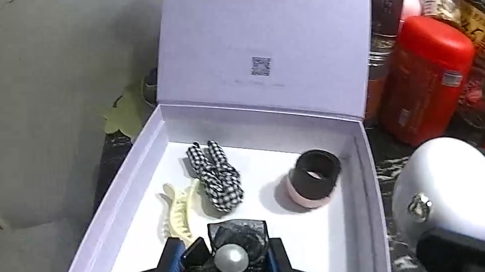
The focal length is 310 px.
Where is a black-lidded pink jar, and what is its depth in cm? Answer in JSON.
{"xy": [313, 183], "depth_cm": 25.8}
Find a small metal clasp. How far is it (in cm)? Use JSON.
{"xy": [418, 204], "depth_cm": 8.8}
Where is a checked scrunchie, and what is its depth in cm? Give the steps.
Pixel: (216, 177)
Edges: (200, 183), (233, 166)
Size in the image = sqrt((233 - 200)**2 + (183 - 166)**2) = 37 px
True size ~ 3.6 cm
Depth = focal length * true size / size in the image = 310 * 3.6 / 37 = 30.2 cm
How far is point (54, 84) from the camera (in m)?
0.447
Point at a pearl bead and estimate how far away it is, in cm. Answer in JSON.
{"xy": [231, 259], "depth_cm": 9.7}
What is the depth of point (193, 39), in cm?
30.4
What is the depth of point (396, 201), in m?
0.104
